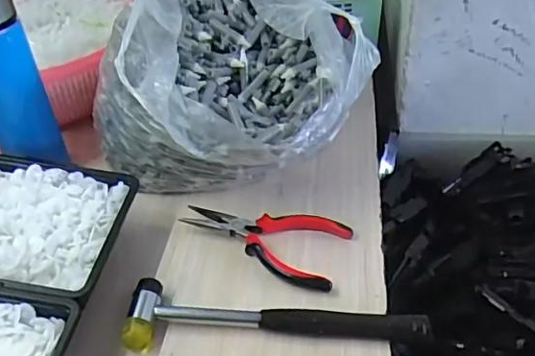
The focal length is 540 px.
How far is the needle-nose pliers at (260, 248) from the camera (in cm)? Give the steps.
Opposite edges: (180, 218), (352, 236)
True span across the view ≈ 16.3 cm
Span in pixels = √((352 − 180)² + (236 − 218)²) = 173 px
Distance from the camera = focal length × true span / span in pixels = 540 × 16.3 / 173 = 50.9 cm
